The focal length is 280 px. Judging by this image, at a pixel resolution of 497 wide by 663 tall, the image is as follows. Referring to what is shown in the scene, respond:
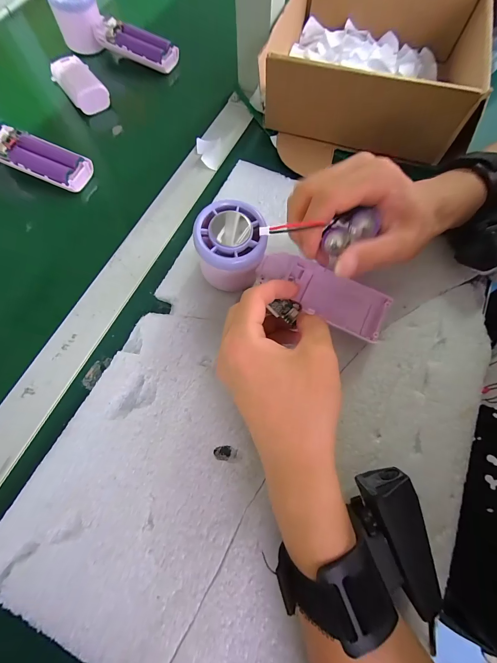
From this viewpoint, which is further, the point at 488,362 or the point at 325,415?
the point at 488,362

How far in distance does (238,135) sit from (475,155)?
0.781 ft

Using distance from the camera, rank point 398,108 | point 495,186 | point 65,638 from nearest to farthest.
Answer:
point 65,638 → point 495,186 → point 398,108

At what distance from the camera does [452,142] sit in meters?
0.28

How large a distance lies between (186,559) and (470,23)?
61.6 cm

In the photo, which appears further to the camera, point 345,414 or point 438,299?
point 438,299

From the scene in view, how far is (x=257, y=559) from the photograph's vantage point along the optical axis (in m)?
0.18

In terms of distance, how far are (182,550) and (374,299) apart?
0.756ft

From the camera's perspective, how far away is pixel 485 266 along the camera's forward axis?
23.5 cm

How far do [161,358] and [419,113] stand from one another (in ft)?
1.09

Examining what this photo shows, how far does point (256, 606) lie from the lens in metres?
0.18

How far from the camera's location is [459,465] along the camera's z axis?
203 mm

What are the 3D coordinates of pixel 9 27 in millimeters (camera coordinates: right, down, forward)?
(-377, -478, 439)

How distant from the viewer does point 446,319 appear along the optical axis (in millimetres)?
240

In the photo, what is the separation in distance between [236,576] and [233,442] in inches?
3.18

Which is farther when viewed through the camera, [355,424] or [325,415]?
[355,424]

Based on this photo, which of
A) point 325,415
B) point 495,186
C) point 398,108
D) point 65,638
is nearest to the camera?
point 325,415

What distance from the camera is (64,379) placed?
0.23 metres

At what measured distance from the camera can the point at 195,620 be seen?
0.17m

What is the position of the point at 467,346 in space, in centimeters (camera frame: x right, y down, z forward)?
(18.0, 1.2, 22.9)

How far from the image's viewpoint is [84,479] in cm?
19.9

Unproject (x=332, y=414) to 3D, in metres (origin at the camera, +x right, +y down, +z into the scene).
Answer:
(0.045, 0.044, 0.150)

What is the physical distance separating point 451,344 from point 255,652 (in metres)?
0.25
